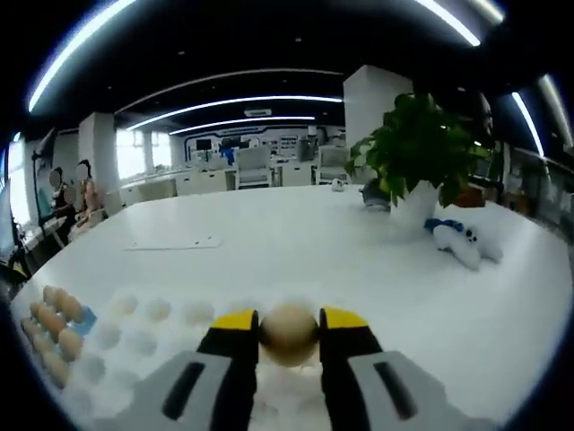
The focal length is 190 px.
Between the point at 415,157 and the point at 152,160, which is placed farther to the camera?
the point at 152,160

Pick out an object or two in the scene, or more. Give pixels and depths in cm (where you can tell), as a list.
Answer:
- egg tray [59, 328]
- white tray [148, 334]: 15.0 cm
- white soft toy [462, 244]
- potted plant [419, 153]: 29.5 cm
- worktop [296, 242]: 37.9 cm

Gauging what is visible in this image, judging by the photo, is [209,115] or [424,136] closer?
[424,136]

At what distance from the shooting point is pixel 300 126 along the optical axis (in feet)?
19.00

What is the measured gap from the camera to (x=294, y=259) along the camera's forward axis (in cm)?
32.2

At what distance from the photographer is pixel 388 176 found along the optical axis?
1.202 ft

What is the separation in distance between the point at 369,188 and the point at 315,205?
0.20 meters

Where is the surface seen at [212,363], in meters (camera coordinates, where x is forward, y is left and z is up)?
(0.051, 0.029, -0.052)

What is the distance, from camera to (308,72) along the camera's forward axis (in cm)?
290.6

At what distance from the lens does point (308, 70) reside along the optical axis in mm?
2817

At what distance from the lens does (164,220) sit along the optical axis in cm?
54.3

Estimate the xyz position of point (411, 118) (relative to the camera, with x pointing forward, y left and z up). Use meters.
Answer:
(0.300, -0.264, 0.225)

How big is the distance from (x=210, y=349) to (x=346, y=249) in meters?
0.32

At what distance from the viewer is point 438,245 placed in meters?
0.31

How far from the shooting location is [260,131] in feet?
18.54

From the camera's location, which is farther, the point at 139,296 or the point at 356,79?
the point at 356,79

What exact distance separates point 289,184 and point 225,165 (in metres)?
0.99

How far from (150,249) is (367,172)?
285.4 cm
